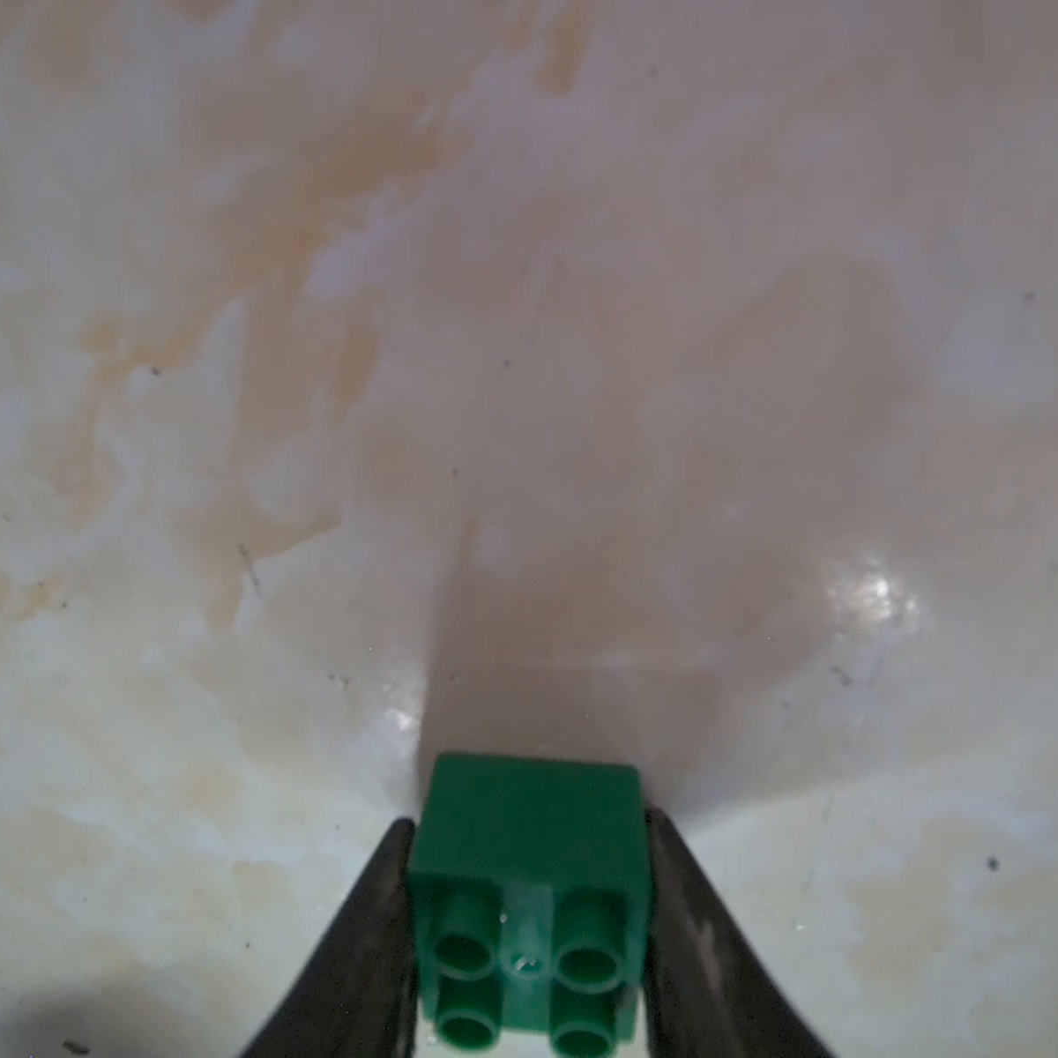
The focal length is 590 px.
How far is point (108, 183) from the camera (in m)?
0.07
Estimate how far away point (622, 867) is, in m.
0.08
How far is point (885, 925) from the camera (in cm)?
10.1
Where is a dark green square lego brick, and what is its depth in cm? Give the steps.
Location: (531, 865)
Edge pixels: (413, 897), (648, 915)
Apparent size = √((648 - 413)² + (915 - 897)²) = 236 px
Real size ≈ 3.0 cm
Depth = focal length × real size / apparent size = 590 × 3.0 / 236 = 7.5 cm
